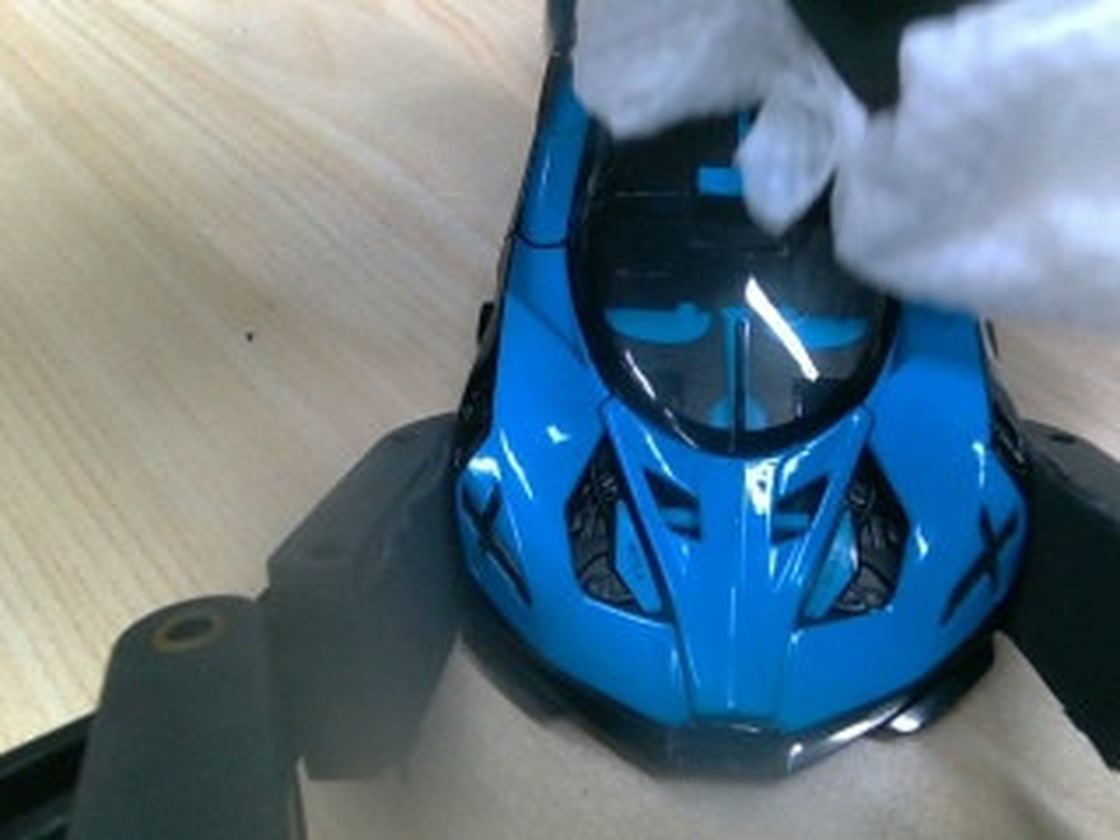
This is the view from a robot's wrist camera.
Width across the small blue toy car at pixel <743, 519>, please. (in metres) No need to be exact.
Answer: A gripper closing on the small blue toy car at pixel <743, 519> needs an opening of about 0.06 metres.
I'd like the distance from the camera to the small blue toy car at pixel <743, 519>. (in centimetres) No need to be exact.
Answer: The estimated depth of the small blue toy car at pixel <743, 519> from the camera is 8 centimetres.
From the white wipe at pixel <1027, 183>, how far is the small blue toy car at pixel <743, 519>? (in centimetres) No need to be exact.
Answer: From the white wipe at pixel <1027, 183> to the small blue toy car at pixel <743, 519> it is 5 centimetres.
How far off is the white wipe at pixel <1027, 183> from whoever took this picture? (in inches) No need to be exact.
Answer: The depth of the white wipe at pixel <1027, 183> is 3 inches.
